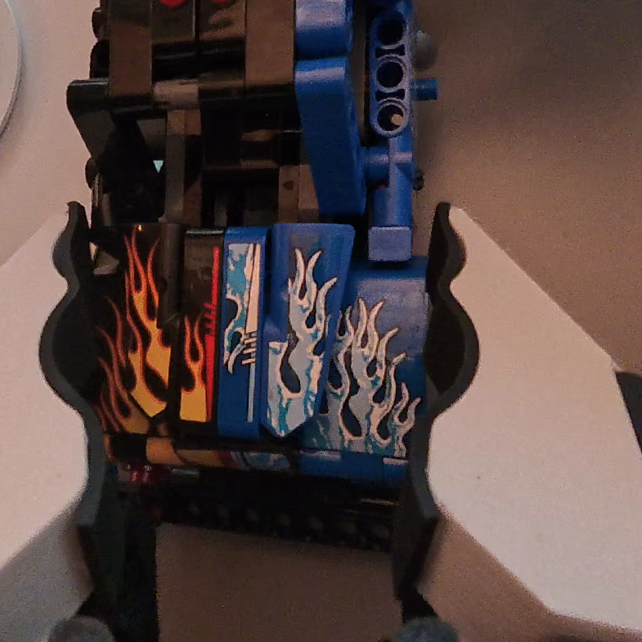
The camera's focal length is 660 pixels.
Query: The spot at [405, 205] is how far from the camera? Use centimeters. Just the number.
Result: 12.6
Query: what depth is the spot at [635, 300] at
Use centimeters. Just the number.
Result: 16.7
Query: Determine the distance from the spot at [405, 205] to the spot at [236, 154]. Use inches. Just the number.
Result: 1.3
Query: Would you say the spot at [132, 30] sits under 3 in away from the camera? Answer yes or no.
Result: no
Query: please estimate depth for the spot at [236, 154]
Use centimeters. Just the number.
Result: 12.4
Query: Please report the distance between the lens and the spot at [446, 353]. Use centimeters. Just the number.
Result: 10.5
